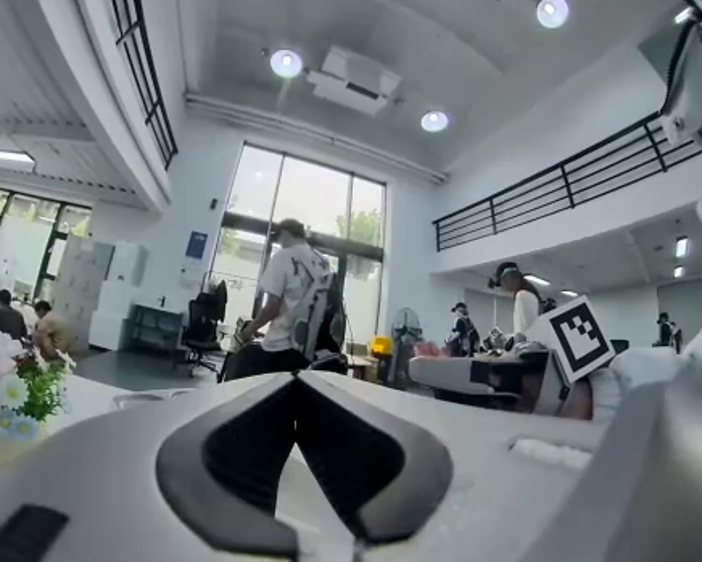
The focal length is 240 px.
Question: Find the depth of the surface at x=380, y=153. Answer in m. Answer in JSON.
Answer: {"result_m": 4.98}

Question: What's the distance to the surface at x=322, y=50 from the camera position in m? Answer in JSON.
Answer: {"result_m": 3.40}

Question: Okay, the surface at x=145, y=155 versus the surface at x=150, y=250: which one's closer to the camera? Answer in JSON.
Answer: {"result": "surface at x=145, y=155"}

Question: Which sits further from the lens, the surface at x=222, y=281 or the surface at x=290, y=171? Answer in JSON.
Answer: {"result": "surface at x=290, y=171"}

Question: At what distance from the camera does the surface at x=124, y=161 appear in m? Answer in JSON.
Answer: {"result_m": 1.73}

